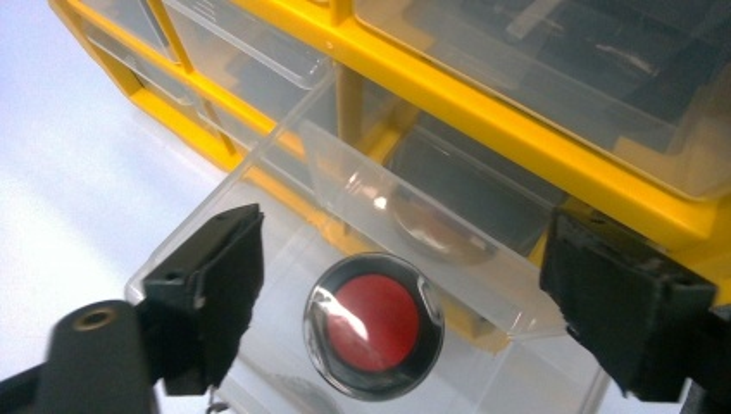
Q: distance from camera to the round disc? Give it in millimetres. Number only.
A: 164
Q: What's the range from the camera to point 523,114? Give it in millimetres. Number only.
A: 110
